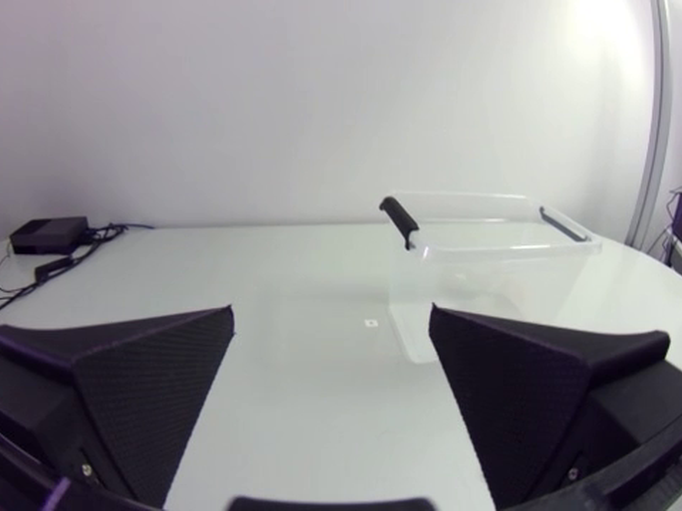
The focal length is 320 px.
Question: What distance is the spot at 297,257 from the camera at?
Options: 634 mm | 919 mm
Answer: 634 mm

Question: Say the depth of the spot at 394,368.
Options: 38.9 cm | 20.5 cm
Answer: 38.9 cm

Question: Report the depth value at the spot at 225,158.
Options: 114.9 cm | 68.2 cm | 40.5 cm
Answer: 68.2 cm

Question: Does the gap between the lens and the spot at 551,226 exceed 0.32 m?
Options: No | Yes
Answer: Yes

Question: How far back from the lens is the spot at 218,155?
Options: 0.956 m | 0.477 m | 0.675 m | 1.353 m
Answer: 0.675 m

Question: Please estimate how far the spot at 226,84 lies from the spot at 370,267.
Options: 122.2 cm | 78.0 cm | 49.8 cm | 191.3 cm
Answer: 49.8 cm

